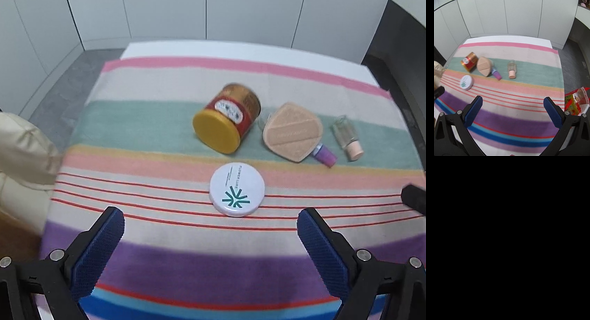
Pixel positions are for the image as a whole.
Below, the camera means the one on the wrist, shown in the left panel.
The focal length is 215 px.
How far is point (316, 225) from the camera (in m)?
0.088
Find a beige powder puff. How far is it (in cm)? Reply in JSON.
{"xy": [293, 131], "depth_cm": 22.7}
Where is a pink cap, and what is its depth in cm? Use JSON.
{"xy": [355, 150], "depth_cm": 23.2}
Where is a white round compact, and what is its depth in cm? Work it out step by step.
Pixel: (237, 190)
Edges: (209, 189), (265, 189)
Span in the image = 265 − 209 = 56 px
Physical span ≈ 5.6 cm
Distance = focal length × physical span / span in the image = 215 × 5.6 / 56 = 21.5 cm
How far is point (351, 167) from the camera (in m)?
0.241
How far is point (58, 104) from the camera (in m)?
0.943
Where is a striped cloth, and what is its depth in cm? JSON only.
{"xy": [197, 265], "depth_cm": 18.2}
